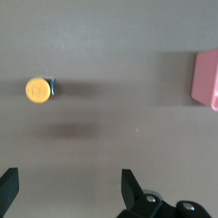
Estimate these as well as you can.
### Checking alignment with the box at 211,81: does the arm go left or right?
right

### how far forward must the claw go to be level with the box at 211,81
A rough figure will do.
6 inches

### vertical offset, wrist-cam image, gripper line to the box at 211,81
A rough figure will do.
4 inches up

